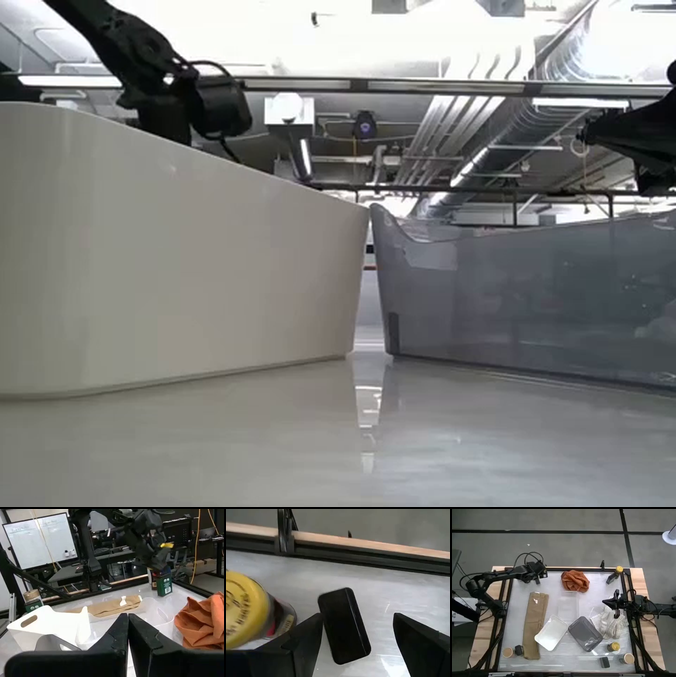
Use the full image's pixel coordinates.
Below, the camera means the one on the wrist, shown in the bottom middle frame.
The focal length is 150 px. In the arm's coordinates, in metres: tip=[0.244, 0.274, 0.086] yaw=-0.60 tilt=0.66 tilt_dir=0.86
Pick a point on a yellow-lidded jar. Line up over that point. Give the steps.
Yellow-lidded jar: pixel (230, 610)
Going straight down, the gripper lands at: (347, 630)
Error right in the image ≈ -0.081 m
Error up in the image ≈ 0.003 m
Image right, in the arm's axes = (cos(yaw), sin(yaw)) = (cos(-0.60), sin(-0.60)) = (0.825, -0.565)
Image up, in the arm's axes = (-sin(yaw), cos(yaw)) = (0.565, 0.825)
Move = error right · image right + error up · image up = -0.081 · (0.825, -0.565) + 0.003 · (0.565, 0.825) = (-0.065, 0.048) m
Target = tip + move = (0.244, 0.274) + (-0.065, 0.048) = (0.179, 0.322) m
Distance to move = √((-0.065)² + 0.048²) = 0.081 m
Already lined up (within 0.02 m)? 0.081 ≥ 0.02, so no
